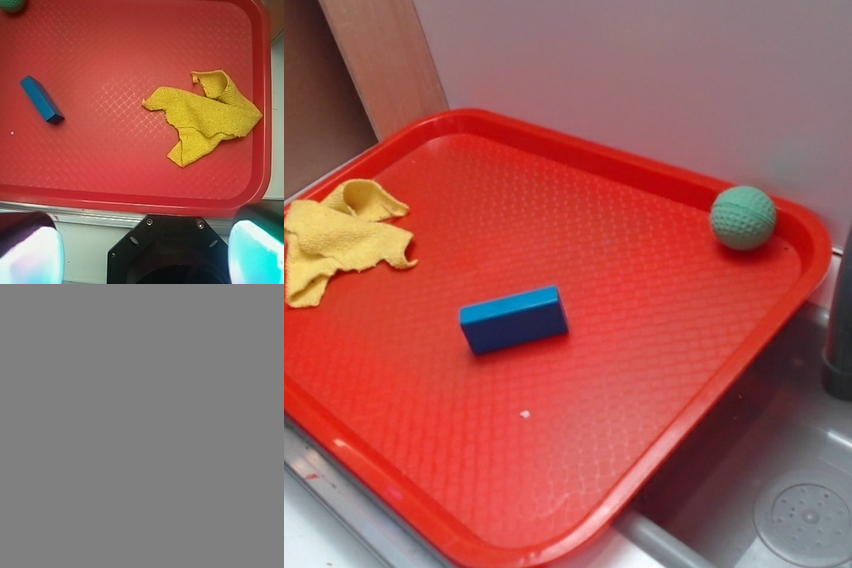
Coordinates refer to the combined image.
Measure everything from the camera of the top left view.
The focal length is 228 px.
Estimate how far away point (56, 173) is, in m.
0.283
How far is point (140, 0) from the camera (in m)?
0.303
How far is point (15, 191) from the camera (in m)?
0.275
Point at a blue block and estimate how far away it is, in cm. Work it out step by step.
Position in the image: (42, 100)
Endpoints: (25, 77), (58, 123)
Span in pixels = sqrt((58 - 25)^2 + (123 - 77)^2) = 57 px
Physical span ≈ 6.7 cm
Distance from the camera = focal length * physical span / span in pixels = 228 * 6.7 / 57 = 26.8 cm
